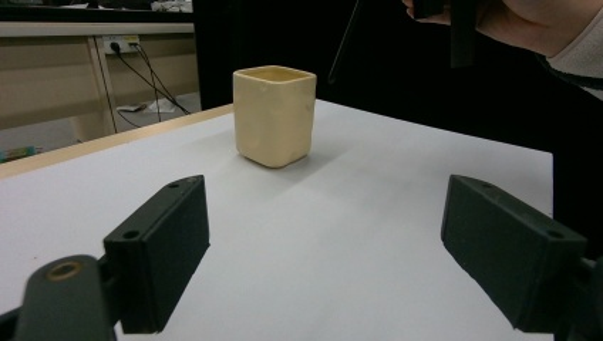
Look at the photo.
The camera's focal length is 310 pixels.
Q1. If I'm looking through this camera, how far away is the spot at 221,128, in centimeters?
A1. 49.8 cm

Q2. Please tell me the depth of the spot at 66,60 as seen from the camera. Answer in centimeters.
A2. 128.5 cm

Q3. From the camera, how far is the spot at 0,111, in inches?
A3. 47.7 in

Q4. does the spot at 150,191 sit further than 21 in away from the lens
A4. No

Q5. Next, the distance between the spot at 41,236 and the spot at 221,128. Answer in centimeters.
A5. 28.3 cm

